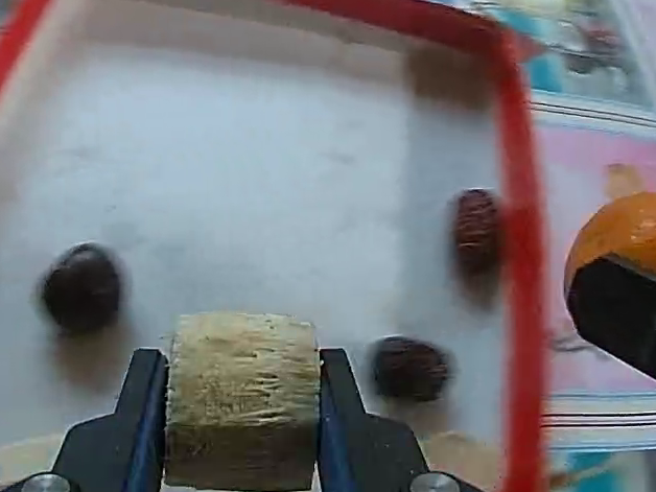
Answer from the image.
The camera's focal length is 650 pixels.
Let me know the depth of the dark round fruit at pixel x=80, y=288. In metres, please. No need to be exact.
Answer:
0.19
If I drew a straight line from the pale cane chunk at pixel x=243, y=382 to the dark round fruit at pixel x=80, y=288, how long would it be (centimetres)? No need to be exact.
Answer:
10
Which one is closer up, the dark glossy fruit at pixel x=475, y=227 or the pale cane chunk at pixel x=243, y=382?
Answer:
pale cane chunk
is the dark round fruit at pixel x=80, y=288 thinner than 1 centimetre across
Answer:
No.
